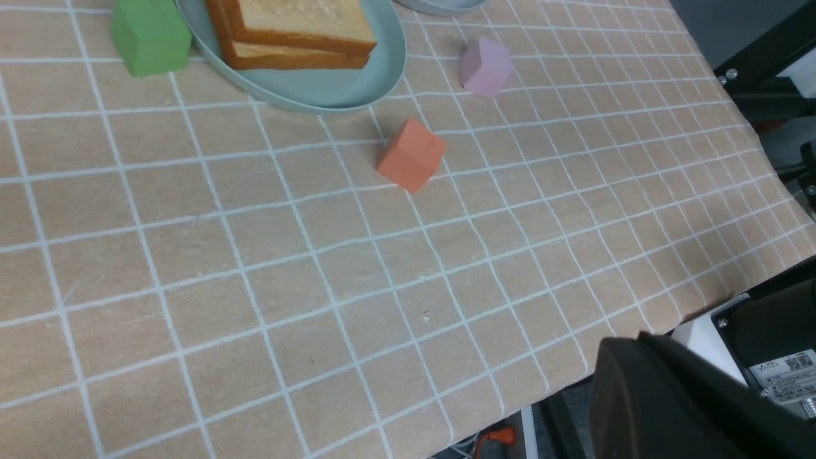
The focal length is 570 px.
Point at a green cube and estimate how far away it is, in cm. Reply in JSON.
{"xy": [151, 34], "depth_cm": 35.3}
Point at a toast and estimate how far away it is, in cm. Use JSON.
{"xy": [315, 24], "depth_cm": 41.4}
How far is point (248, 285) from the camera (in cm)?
34.8
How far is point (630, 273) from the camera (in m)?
0.547
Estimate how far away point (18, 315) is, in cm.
28.2
